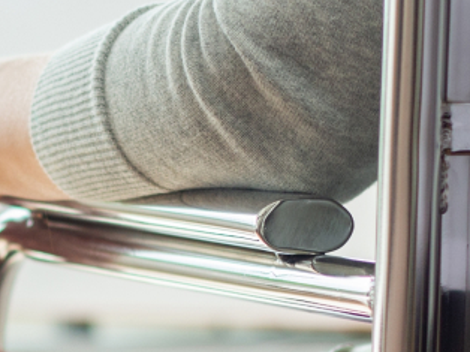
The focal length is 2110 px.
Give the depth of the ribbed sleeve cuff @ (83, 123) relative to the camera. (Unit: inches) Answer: 47 in
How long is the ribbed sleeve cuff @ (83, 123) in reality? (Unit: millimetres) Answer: 92 mm
